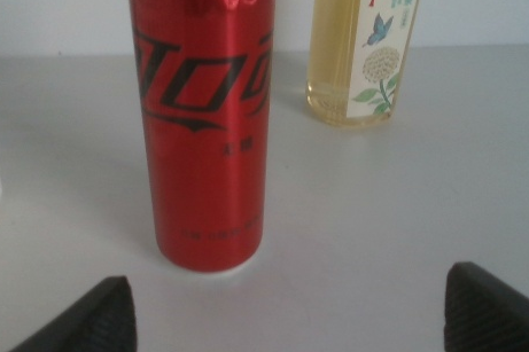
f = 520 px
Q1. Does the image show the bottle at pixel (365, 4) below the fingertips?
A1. No

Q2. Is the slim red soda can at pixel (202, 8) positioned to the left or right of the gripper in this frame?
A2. Left

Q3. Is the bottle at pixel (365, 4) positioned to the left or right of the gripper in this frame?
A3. Right

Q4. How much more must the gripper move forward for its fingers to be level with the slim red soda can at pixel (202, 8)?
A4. 8.3 cm

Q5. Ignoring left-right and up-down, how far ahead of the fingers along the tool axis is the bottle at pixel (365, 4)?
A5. 24.3 cm

